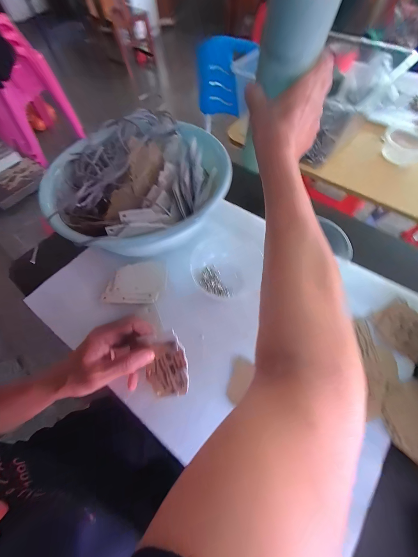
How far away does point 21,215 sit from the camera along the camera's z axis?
157.3cm

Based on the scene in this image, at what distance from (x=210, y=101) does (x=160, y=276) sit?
3.270 ft

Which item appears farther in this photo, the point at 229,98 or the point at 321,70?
the point at 229,98

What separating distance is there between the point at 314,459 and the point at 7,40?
2.543 meters

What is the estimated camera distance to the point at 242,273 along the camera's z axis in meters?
0.361

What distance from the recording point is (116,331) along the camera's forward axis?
0.262m

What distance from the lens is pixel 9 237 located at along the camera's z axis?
62.26 inches

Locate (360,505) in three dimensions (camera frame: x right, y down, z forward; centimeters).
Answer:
(15.8, 23.8, 22.9)

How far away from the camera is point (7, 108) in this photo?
1.790 metres

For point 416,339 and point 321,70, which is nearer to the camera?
point 321,70

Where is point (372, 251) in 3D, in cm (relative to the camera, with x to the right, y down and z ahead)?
(28.1, -4.6, 37.8)

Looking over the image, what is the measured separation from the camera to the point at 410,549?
0.237m

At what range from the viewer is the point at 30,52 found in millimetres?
1425

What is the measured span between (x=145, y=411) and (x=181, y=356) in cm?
8.8

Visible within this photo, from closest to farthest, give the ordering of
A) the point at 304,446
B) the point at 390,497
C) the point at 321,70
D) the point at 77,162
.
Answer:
1. the point at 304,446
2. the point at 321,70
3. the point at 390,497
4. the point at 77,162

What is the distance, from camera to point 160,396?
0.927ft

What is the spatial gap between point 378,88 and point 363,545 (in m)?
1.018

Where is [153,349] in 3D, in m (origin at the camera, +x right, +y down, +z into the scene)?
(-0.068, 0.085, 0.266)

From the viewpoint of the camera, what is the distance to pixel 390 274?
36.8 centimetres

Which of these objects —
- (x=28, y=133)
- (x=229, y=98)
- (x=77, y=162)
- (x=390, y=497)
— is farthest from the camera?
(x=28, y=133)

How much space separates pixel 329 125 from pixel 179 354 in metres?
0.727

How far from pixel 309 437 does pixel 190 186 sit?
34.8 cm
